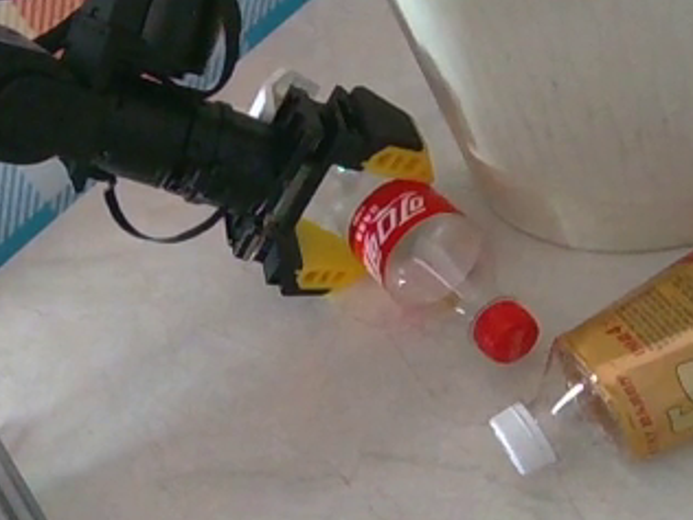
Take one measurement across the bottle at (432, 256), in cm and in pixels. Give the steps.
Real span ≈ 6.0 cm
Opposite edges: (395, 299), (466, 219)
Span in the image = √((466 - 395)² + (299 - 219)²) = 107 px
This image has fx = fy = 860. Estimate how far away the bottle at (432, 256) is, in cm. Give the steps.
Depth = focal length × real span / span in the image = 860 × 6.0 / 107 = 48.2 cm
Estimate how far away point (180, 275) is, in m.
0.648
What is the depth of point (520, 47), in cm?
38.6
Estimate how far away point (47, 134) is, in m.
0.415
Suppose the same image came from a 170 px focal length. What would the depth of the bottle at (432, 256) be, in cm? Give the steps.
Depth = focal length × real span / span in the image = 170 × 6.0 / 107 = 9.5 cm
